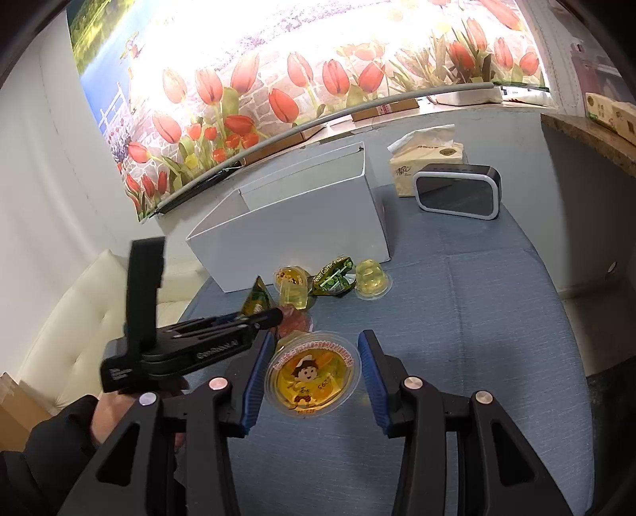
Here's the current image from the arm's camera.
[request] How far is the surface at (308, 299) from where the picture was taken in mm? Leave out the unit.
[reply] 315
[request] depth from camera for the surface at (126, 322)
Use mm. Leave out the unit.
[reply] 131
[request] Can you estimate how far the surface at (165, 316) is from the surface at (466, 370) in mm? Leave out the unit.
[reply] 1217
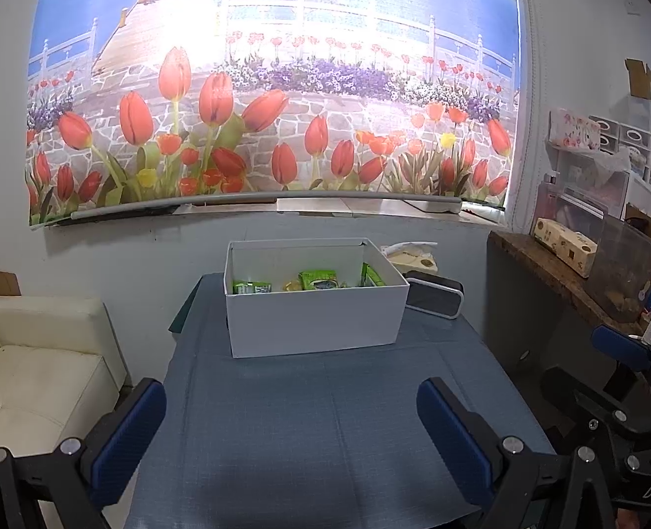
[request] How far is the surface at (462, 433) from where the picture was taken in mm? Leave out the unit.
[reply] 74
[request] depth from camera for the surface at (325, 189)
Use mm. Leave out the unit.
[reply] 760
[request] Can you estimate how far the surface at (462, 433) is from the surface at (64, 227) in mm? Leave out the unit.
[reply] 1005
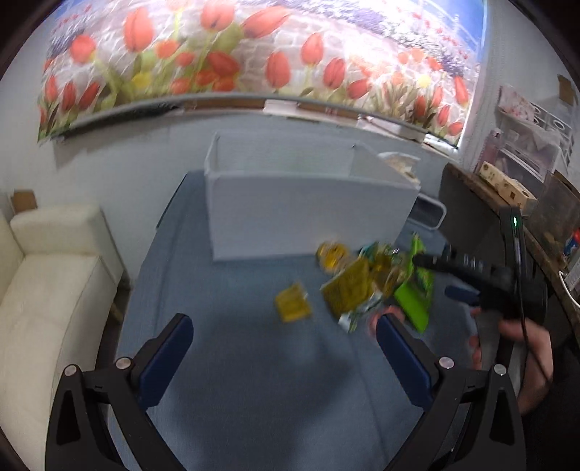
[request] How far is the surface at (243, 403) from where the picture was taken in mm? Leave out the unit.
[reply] 163
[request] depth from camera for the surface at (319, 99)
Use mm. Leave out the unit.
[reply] 479
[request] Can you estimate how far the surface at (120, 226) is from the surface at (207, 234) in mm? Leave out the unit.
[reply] 578
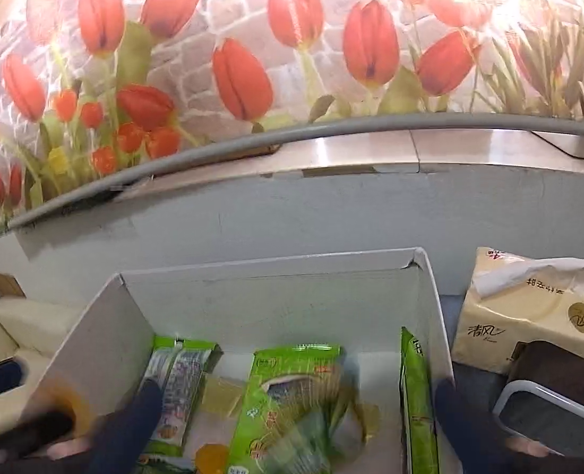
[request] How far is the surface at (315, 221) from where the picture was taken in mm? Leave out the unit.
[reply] 428
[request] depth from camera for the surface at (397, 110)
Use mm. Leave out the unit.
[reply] 332
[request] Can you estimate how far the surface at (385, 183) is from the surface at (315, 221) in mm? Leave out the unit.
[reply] 105
